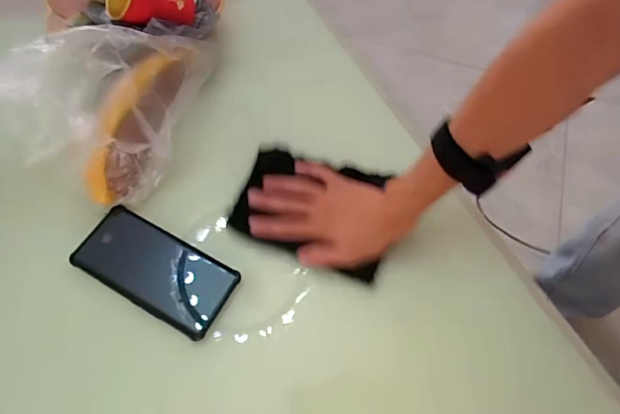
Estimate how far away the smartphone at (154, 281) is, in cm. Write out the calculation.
Edges: (92, 231), (221, 311)
Actual size across the view: about 15.8 cm
Size in the image = sqrt((221 - 92)^2 + (311 - 231)^2) = 152 px
Focal length: about 440 px
Depth = focal length * actual size / size in the image = 440 * 15.8 / 152 = 45.7 cm
